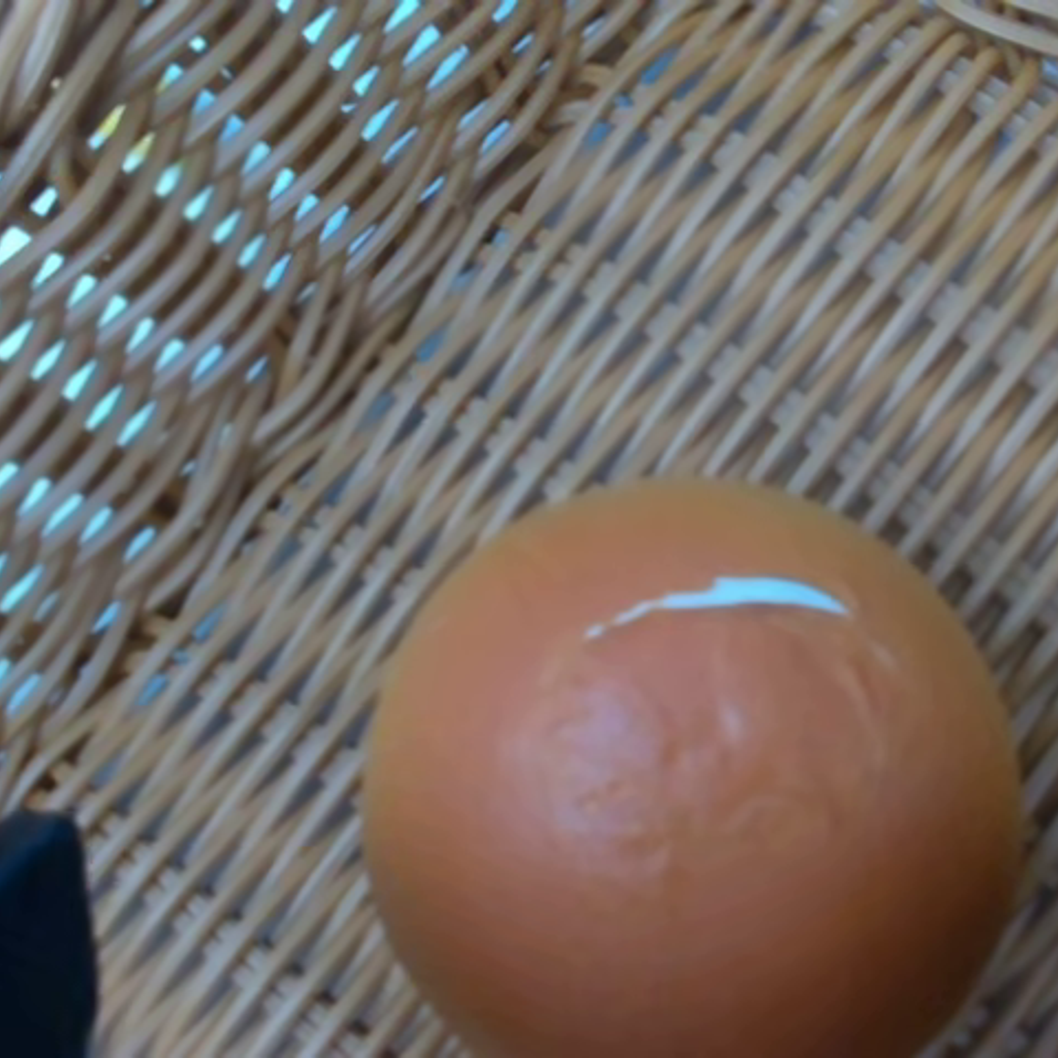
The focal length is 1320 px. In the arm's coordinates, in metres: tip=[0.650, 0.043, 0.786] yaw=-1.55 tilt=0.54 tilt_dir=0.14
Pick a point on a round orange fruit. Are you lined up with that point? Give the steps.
Round orange fruit: pixel (693, 772)
Going straight down, the gripper lands at: (598, 878)
Gap right in the image ≈ 0.008 m
Gap up in the image ≈ 0.009 m
Image right, in the arm's axes = (cos(yaw), sin(yaw)) = (cos(-1.55), sin(-1.55)) = (0.021, -1.000)
Image up, in the arm's axes = (-sin(yaw), cos(yaw)) = (1.000, 0.021)
Move = gap right * image right + gap up * image up = 0.008 * (0.021, -1.000) + 0.009 * (1.000, 0.021) = (0.009, -0.008) m
New position = tip + move = (0.650, 0.043) + (0.009, -0.008) = (0.659, 0.035) m
Length of the move = sqrt(0.009^2 + (-0.008)^2) = 0.012 m
Lined up (within 0.02 m)? 0.012 < 0.02, so yes
